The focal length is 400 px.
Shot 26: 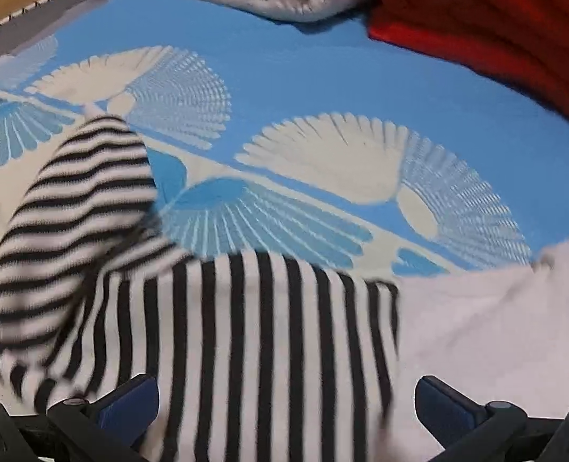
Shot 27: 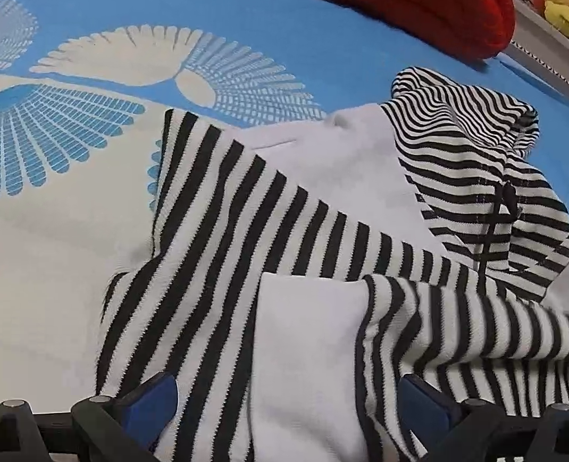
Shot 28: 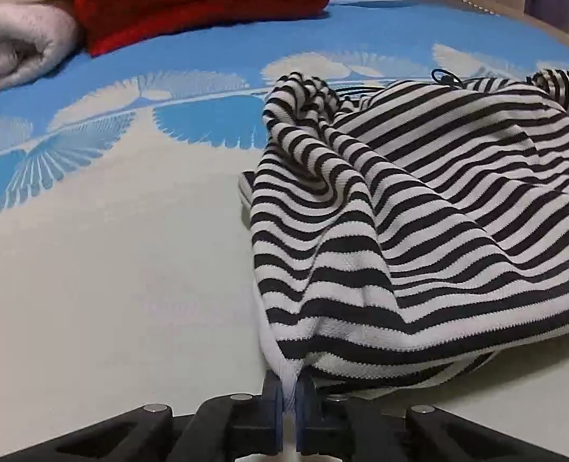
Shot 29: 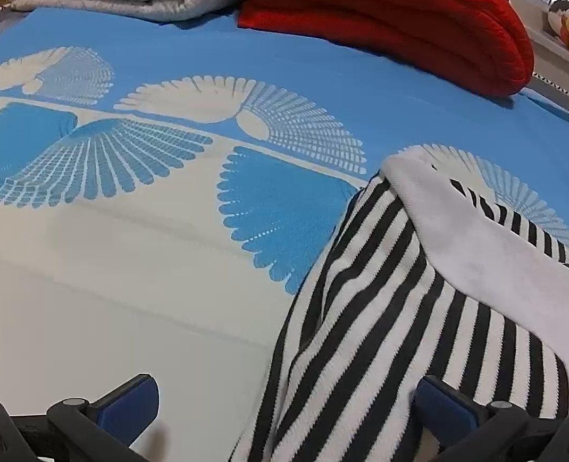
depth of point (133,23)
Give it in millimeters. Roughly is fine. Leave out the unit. 635
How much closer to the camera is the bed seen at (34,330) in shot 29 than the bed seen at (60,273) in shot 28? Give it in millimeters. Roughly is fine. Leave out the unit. 54
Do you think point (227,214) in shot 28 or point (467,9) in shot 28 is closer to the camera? point (227,214) in shot 28
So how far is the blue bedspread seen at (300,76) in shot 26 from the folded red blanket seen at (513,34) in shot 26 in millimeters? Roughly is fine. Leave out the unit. 354
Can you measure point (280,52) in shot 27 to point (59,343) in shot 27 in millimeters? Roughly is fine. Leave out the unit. 370
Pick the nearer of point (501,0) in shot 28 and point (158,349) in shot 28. point (158,349) in shot 28
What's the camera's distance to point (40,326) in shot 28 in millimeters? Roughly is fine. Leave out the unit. 229
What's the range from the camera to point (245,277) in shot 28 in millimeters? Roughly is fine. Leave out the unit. 260
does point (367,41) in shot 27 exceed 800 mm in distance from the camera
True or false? False.
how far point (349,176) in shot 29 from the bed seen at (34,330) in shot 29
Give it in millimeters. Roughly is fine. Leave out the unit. 306
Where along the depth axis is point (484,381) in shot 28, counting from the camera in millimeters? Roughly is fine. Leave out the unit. 193
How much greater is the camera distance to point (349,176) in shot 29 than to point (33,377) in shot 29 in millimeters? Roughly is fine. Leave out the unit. 196
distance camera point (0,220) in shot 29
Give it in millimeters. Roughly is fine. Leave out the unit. 268
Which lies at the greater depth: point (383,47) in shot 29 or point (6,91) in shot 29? point (383,47) in shot 29
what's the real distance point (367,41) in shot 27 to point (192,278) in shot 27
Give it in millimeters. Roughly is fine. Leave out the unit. 482
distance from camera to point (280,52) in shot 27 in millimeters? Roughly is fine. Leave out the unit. 416
